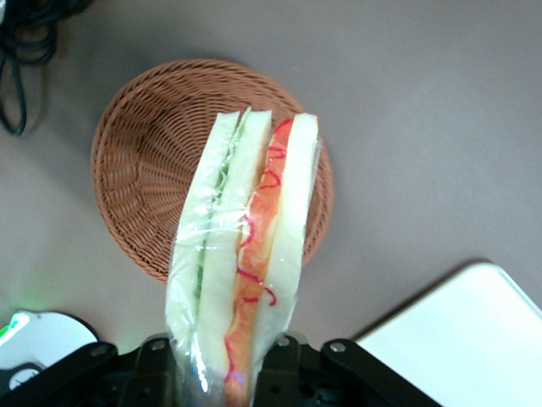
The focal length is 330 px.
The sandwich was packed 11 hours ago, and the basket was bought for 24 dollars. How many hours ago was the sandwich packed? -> The sandwich was packed 11 hours ago.
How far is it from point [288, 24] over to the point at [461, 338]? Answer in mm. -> about 482 mm
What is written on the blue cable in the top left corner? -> The cable in the top left corner is black, not blue, and no writing can be seen on it.
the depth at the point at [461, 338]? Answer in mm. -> about 471 mm
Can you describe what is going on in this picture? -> A wrapped sandwich is held by a black gripper above a round brown wicker basket on a plain grey surface. A black cable is in the top left corner, a white rounded object with a green glow is at the lower left, and a flat white object with a rounded corner is at the lower right.
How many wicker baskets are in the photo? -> There is one wicker basket.
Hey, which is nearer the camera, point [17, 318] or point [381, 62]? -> point [381, 62]
